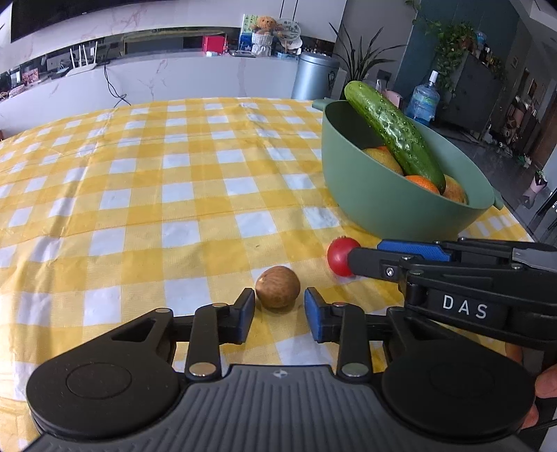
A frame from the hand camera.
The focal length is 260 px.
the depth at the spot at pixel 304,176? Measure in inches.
11.0 inches.

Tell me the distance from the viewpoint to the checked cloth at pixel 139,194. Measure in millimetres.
It's 217 millimetres away.

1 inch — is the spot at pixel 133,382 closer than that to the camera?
no

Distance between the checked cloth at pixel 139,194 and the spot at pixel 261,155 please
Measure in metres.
0.146 metres or so.

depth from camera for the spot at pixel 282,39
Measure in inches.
56.0 inches.

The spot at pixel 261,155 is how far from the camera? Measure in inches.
Close to 11.6 inches.

